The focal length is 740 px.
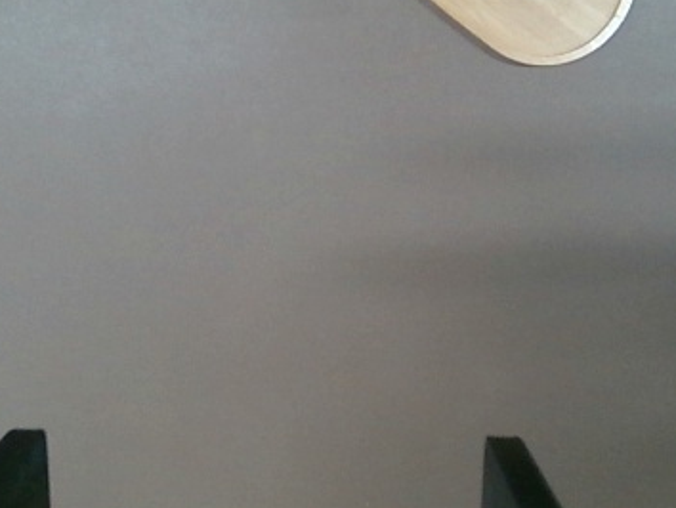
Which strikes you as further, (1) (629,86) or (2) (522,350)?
(2) (522,350)

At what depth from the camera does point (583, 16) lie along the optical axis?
56.9cm

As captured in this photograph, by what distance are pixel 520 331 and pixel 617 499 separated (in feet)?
0.593

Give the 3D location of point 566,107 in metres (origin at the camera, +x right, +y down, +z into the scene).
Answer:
(0.183, -0.118, 0.592)

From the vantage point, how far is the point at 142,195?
598 millimetres

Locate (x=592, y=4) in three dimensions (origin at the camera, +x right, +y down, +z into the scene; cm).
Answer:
(19.8, -19.4, 56.7)

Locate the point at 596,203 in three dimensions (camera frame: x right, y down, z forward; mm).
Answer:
(211, -42, 611)

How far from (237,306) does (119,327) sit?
0.102 metres

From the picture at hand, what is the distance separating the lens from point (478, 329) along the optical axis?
0.633 metres

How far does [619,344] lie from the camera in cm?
64.0

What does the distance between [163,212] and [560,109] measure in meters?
0.332

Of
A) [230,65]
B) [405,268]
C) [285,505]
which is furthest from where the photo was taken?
[285,505]

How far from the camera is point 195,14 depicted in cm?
56.5

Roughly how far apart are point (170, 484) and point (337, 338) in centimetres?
19.7

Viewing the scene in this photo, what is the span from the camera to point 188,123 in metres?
0.585

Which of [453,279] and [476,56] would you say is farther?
[453,279]

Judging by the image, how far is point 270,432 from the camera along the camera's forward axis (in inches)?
25.57

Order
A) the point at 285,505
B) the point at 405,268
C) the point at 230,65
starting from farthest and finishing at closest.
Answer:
1. the point at 285,505
2. the point at 405,268
3. the point at 230,65

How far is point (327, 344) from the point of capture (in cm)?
63.2

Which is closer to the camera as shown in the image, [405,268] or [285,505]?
[405,268]

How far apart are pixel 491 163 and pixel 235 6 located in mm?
240

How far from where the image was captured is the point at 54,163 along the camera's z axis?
589 mm

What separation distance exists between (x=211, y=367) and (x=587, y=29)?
0.411 m
